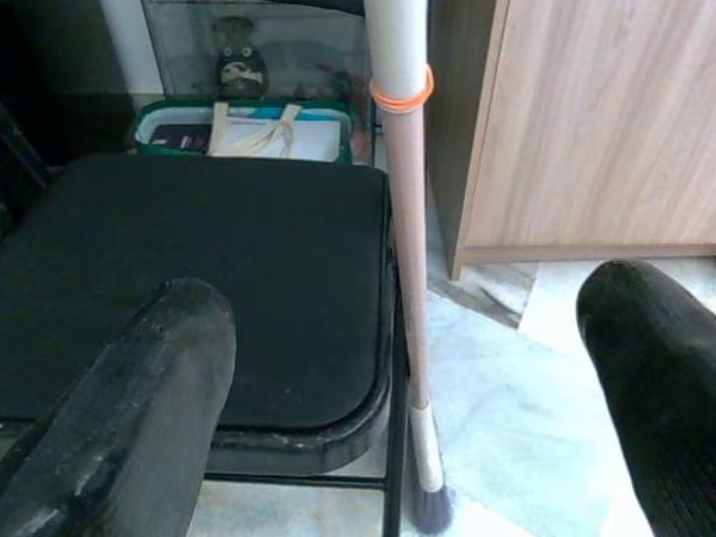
Along the viewing direction, how far away is the broom stick at pixel (398, 220)? Measure in centimeters. Tell me briefly.

Maybe 32 cm.

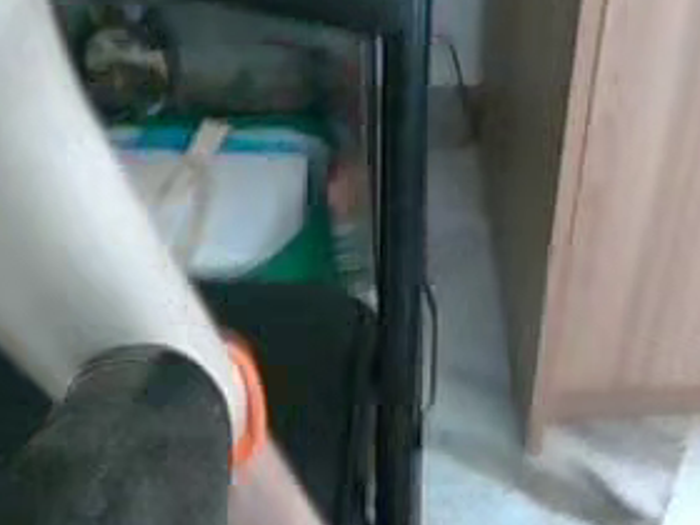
Along the viewing direction, how far away is the point at (656, 356)? Measure in centimeters. Tell me briefly.

Maybe 89 cm.

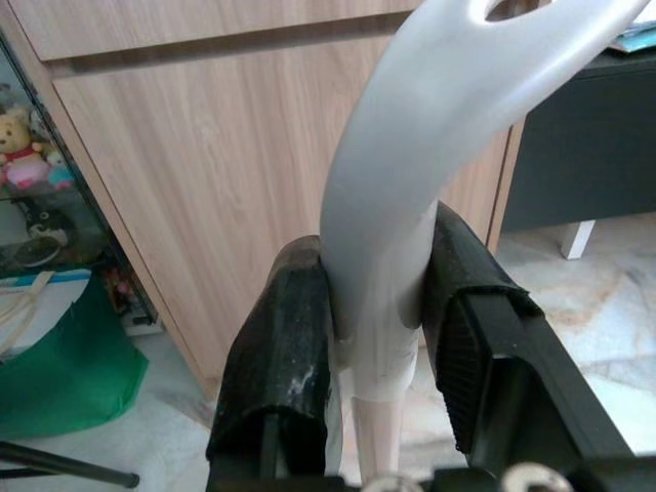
Along the viewing direction, how far away is the point at (196, 332)? Measure in centimeters. Tell me briefly.

Maybe 74 cm.

